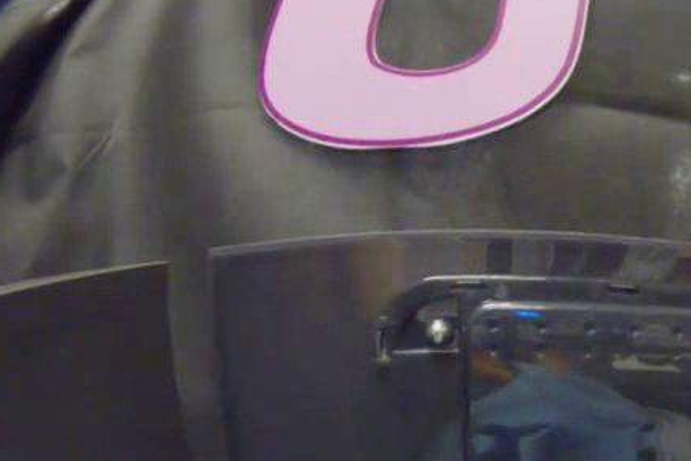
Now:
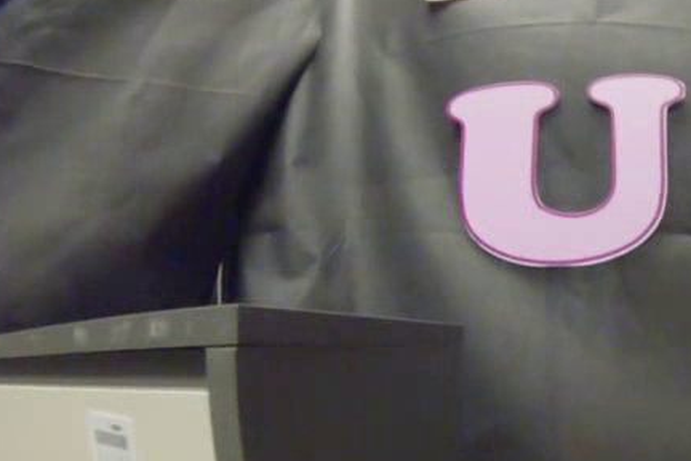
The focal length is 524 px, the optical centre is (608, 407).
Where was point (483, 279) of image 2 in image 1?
[281, 173]
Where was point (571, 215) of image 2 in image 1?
[424, 73]
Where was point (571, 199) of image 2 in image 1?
[429, 56]
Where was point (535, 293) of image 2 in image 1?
[357, 193]
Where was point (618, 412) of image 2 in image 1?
hidden
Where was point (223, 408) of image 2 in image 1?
out of view
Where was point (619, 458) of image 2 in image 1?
hidden
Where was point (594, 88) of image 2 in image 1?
out of view
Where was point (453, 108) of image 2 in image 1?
out of view
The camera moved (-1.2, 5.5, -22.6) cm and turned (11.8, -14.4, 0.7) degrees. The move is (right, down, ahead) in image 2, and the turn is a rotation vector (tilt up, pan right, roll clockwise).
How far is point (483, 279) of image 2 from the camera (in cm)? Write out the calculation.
Match in image 1: (281, 173)
Lens distortion: too large to triangulate
Depth by eye ≈ 63.4 cm
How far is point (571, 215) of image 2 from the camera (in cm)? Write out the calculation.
Match in image 1: (424, 73)
Lens distortion: too large to triangulate
Depth by eye ≈ 60.5 cm
